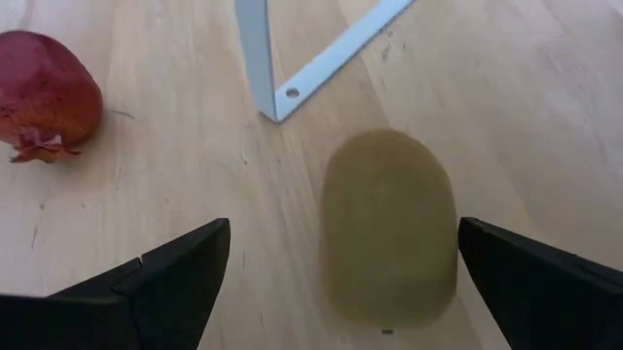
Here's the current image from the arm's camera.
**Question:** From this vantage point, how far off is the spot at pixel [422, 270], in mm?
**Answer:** It's roughly 98 mm from the lens.

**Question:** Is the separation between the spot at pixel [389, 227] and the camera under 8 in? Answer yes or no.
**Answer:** yes

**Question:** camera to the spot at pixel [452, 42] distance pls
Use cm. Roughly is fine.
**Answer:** About 19 cm.

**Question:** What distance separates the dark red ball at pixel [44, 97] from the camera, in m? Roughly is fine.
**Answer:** Its depth is about 0.12 m.

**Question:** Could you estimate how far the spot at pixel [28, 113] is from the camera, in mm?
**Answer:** Looks like 119 mm.

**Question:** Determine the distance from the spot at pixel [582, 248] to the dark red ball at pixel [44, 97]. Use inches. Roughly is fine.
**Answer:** I'd say 9 in.

